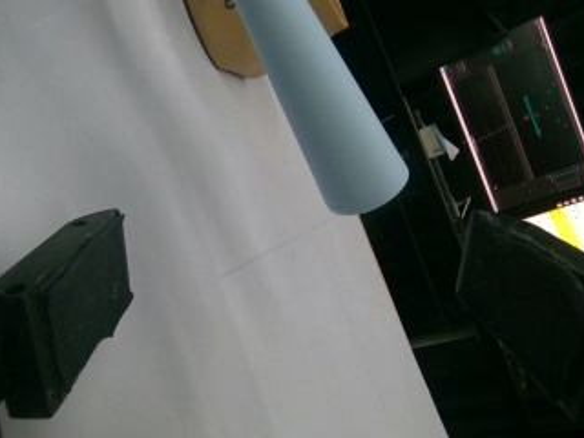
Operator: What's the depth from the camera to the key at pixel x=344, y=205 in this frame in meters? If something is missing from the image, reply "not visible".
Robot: not visible
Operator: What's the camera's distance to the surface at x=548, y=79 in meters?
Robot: approx. 1.51 metres
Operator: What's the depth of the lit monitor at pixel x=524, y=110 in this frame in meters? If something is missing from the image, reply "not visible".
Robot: approx. 1.54 metres
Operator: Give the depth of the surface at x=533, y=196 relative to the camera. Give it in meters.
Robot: approx. 1.57 metres
